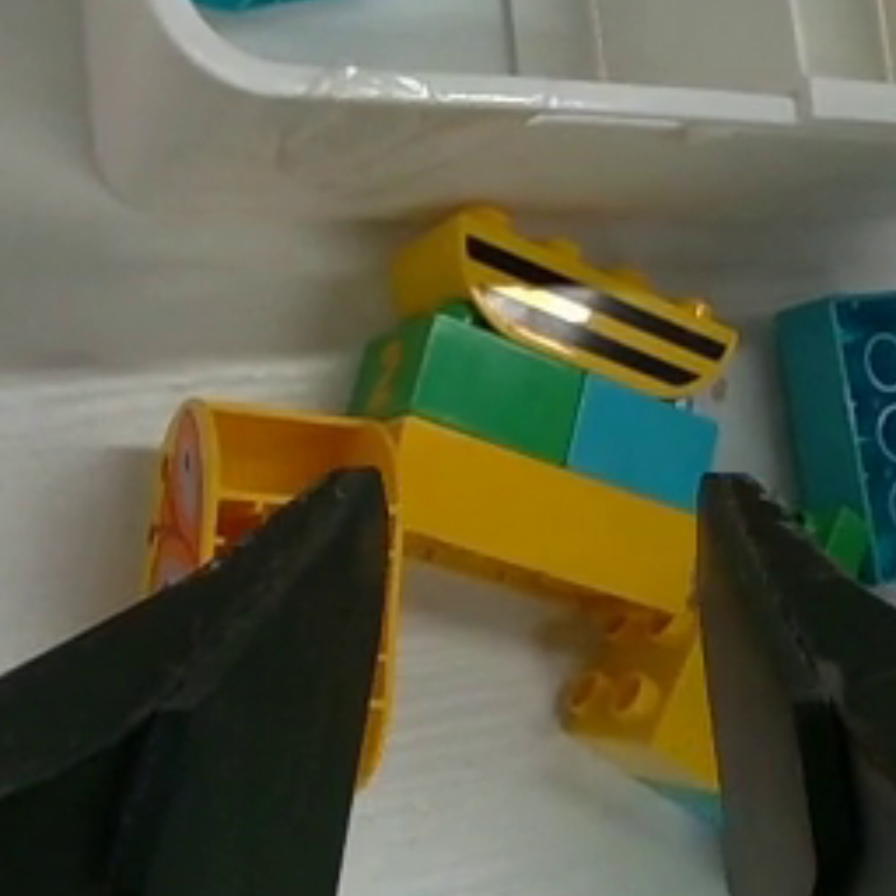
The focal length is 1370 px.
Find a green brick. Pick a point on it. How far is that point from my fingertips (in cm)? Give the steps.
Where the fingertips would meet: pixel (560, 501), depth ≈ 14.9 cm
Green brick: pixel (446, 369), depth ≈ 23.8 cm
Forward = object depth − fingertip depth = 23.8 − 14.9 = 8.9 cm
Right of the fingertips ≈ -2.3 cm
Down from the fingertips ≈ -1.3 cm
Straight-line distance = √(forward² + right² + down²) = √(8.9² + (-2.3)² + (-1.3)²) = 9.3 cm
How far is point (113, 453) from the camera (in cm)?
23.6
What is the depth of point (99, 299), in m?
0.239
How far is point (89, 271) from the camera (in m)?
0.239
